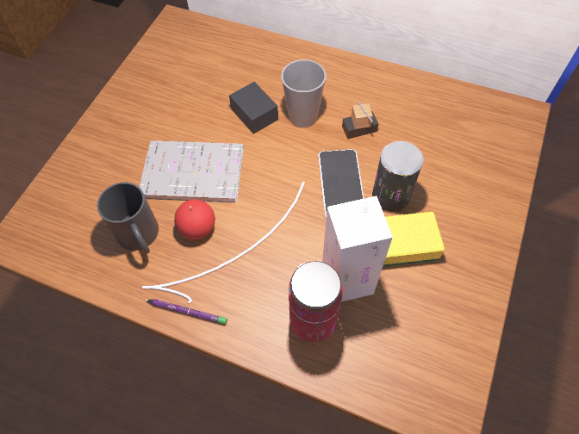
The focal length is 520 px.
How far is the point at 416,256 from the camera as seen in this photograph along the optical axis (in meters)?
0.84

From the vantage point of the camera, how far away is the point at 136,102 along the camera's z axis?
105.1cm

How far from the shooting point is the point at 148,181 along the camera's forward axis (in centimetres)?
93.8

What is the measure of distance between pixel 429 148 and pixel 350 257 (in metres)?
0.39

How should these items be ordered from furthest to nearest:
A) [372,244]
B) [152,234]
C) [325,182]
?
[325,182], [152,234], [372,244]

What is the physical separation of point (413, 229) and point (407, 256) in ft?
0.15

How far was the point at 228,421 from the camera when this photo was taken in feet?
5.27

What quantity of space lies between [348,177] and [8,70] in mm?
2089

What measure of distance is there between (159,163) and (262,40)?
38.1cm

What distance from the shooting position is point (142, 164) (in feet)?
3.20

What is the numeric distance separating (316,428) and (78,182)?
106.2 cm

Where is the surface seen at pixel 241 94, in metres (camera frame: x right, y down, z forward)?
(-0.092, -0.236, 1.002)

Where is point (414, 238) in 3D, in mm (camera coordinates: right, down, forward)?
(200, 35, 846)

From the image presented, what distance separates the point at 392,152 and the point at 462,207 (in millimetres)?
185

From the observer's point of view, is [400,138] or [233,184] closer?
[233,184]

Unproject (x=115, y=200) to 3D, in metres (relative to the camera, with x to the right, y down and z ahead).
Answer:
(-0.290, -0.028, 0.862)

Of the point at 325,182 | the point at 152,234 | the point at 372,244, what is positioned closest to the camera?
the point at 372,244

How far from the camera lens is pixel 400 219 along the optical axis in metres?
0.86

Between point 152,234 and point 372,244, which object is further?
point 152,234

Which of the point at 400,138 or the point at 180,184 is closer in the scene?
the point at 180,184

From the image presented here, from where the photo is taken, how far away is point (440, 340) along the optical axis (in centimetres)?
80.2

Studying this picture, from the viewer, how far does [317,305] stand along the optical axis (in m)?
0.68

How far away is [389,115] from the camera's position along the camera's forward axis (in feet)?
3.35
